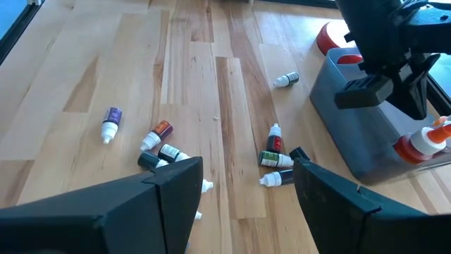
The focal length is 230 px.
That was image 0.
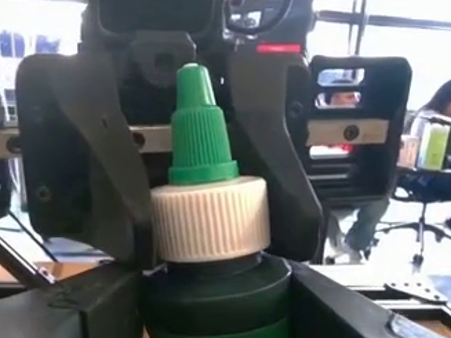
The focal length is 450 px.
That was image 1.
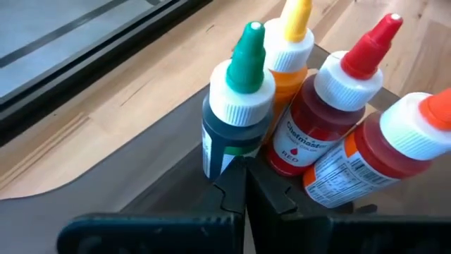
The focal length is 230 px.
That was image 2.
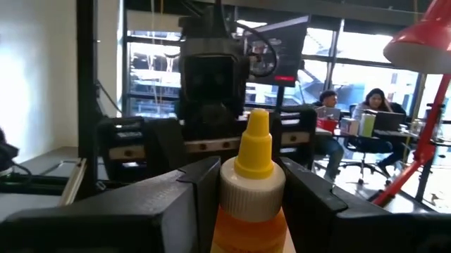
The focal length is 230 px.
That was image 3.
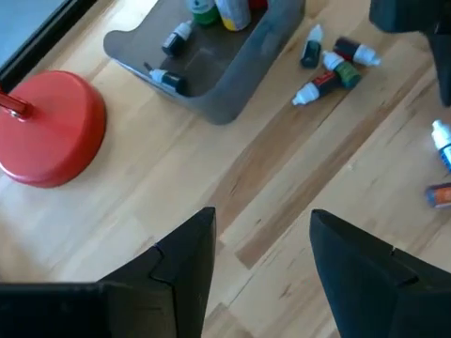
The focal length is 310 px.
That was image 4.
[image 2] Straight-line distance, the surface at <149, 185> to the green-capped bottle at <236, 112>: 4.2 inches.
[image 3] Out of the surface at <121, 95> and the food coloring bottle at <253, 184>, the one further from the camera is the surface at <121, 95>.
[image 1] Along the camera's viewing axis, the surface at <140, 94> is 6.6 inches out.
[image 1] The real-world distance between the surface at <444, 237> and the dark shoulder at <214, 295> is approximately 146.9 inches.
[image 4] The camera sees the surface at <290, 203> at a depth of 11.6 inches.
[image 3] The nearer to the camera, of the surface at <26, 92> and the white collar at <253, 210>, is the white collar at <253, 210>.
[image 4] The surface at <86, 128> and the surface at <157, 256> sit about 13.1 inches from each other.
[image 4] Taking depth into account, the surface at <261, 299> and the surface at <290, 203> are 3.7 inches apart.
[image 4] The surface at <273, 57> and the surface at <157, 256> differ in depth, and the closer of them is the surface at <157, 256>.
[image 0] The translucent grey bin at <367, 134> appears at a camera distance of 11.2 inches.
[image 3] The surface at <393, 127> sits 89.8 inches from the camera.
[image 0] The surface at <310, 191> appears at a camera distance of 3.5 inches.
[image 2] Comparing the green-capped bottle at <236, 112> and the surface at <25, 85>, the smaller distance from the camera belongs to the green-capped bottle at <236, 112>.
